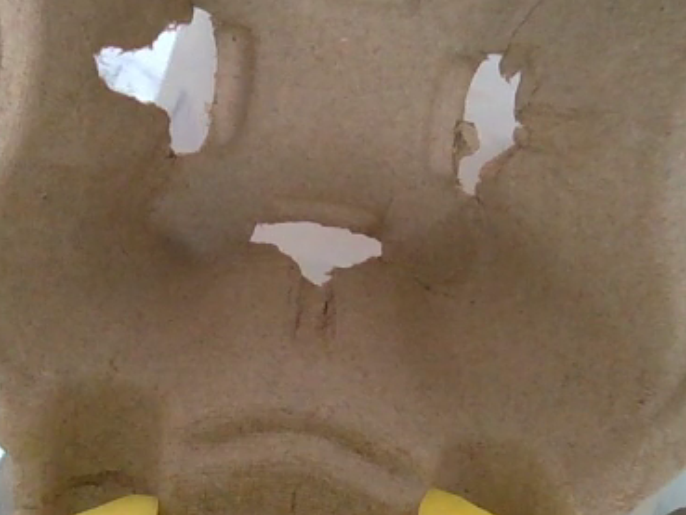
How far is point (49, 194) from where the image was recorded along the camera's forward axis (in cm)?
8.8

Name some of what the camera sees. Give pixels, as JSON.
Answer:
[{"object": "pulp cup carrier", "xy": [333, 175]}]

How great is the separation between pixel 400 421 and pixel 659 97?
1.92 inches

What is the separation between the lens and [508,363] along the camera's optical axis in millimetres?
103

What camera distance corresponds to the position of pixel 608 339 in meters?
0.097

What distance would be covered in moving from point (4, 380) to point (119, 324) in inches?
0.65

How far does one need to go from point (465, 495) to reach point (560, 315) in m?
0.027

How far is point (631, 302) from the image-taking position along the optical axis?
0.094 m

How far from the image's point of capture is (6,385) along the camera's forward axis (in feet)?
0.278

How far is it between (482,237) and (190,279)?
4.5 centimetres

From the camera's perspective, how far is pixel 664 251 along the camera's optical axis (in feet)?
0.294

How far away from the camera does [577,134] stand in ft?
0.321

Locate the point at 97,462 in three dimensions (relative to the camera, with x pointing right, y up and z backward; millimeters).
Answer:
(-31, -26, -92)

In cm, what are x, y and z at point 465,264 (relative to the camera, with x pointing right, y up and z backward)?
(1.9, -0.1, -11.6)

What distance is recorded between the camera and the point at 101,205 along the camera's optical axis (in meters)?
0.097
